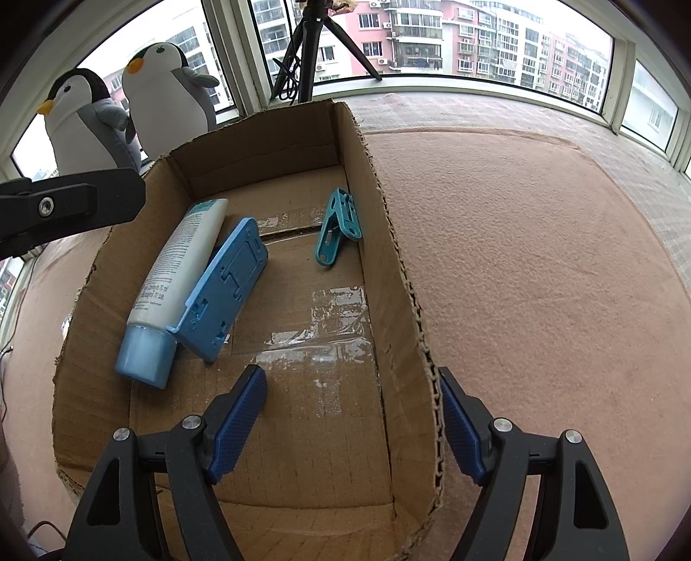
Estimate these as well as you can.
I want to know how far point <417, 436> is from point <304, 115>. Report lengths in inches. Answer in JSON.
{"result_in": 8.6}

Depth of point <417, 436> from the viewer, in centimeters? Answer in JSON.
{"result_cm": 6.7}

